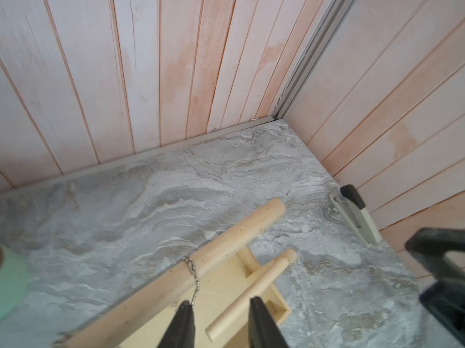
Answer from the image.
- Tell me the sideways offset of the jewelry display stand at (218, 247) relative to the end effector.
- Around 0.002 m left.
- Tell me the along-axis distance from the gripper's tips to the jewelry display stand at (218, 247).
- Estimated 0.059 m.
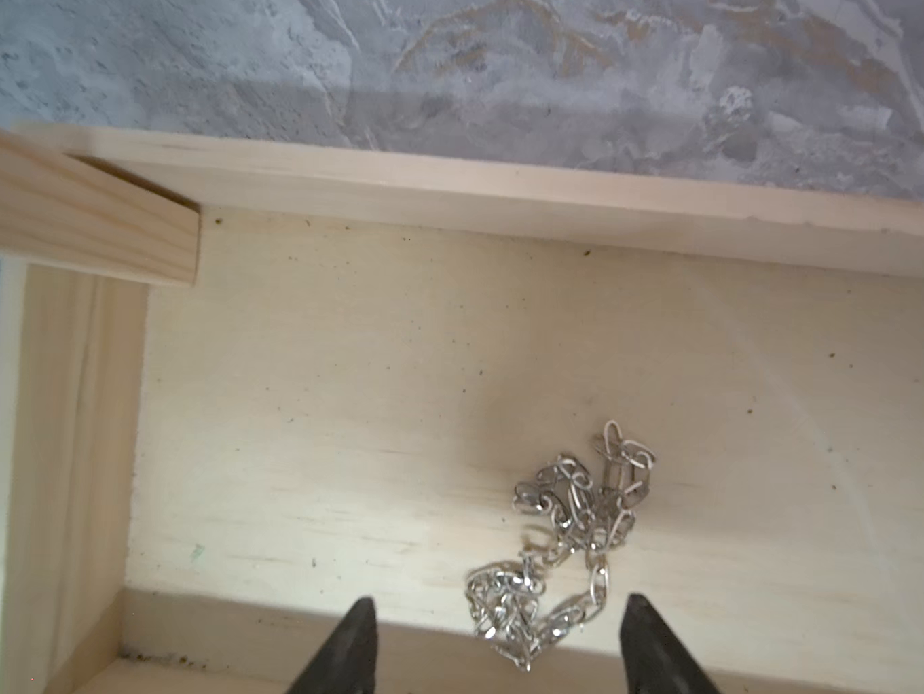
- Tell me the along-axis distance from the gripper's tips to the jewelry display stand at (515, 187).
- Estimated 0.048 m.
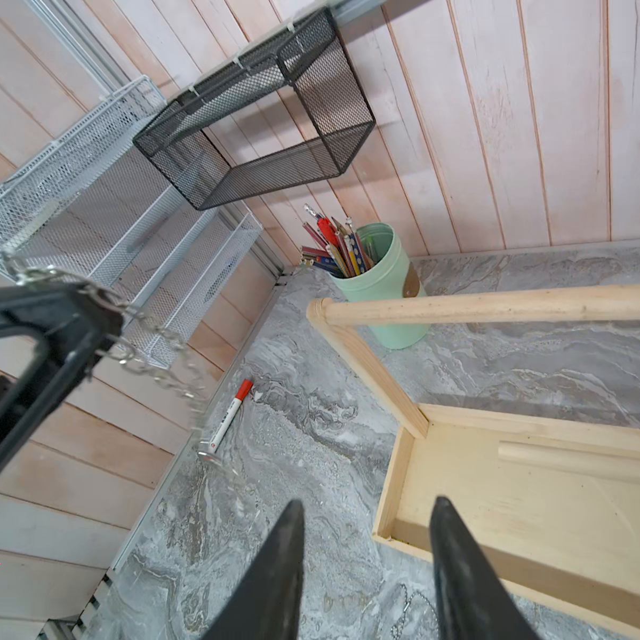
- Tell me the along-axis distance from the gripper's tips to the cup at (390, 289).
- Estimated 0.386 m.
